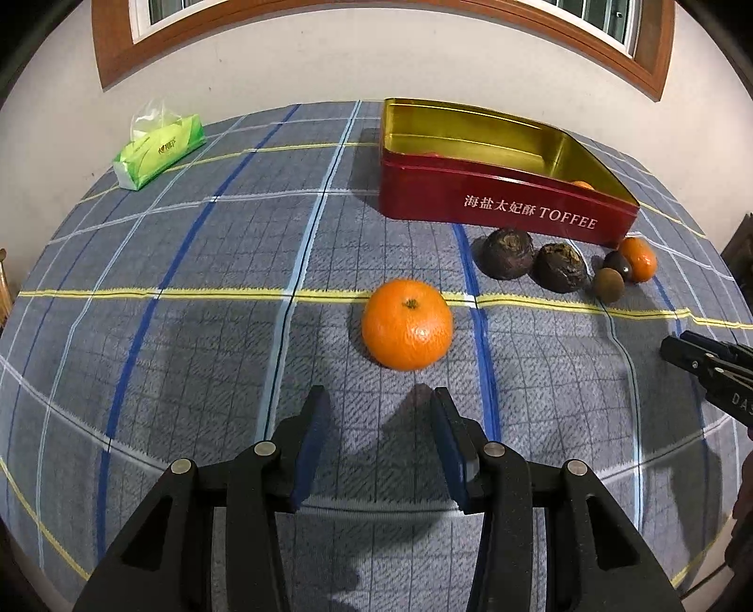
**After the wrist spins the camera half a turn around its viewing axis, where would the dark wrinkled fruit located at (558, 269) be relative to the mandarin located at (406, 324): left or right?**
left

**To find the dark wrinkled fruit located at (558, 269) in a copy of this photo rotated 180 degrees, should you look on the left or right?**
left

